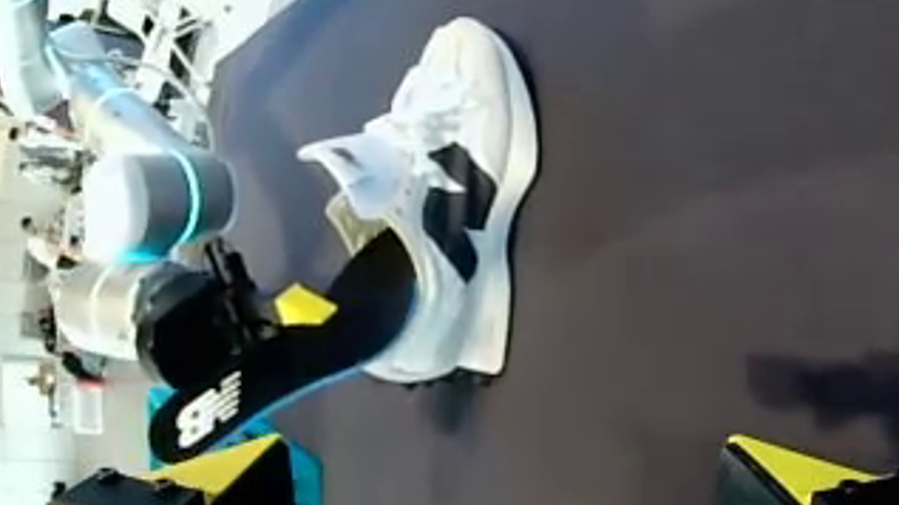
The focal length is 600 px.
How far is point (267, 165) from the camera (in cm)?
84.3
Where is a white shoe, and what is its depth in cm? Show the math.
Location: (440, 165)
Edge pixels: (402, 83), (489, 374)
Size in pixels = sqrt((489 - 402)^2 + (374 - 83)^2) = 304 px
Physical size: about 22.8 cm
Depth = focal length * physical size / size in pixels = 600 * 22.8 / 304 = 45.0 cm
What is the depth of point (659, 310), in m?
0.364
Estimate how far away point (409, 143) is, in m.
0.414
